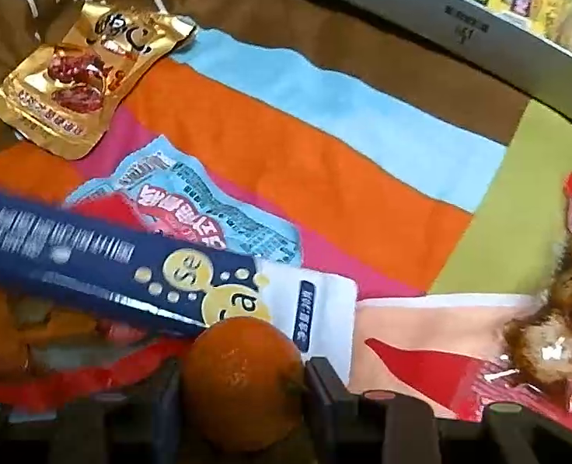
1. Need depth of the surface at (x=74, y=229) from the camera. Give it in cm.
About 18.4 cm.
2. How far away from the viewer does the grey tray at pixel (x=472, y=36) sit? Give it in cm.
26.3 cm or so.
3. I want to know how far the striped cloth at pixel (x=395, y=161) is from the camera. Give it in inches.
It's roughly 9.8 in from the lens.
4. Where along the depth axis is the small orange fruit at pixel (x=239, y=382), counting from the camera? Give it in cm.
Somewhere near 13.1 cm.
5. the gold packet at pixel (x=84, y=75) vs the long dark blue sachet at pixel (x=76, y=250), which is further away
The gold packet is more distant.
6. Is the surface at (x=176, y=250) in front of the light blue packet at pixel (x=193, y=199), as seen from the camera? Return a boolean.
True
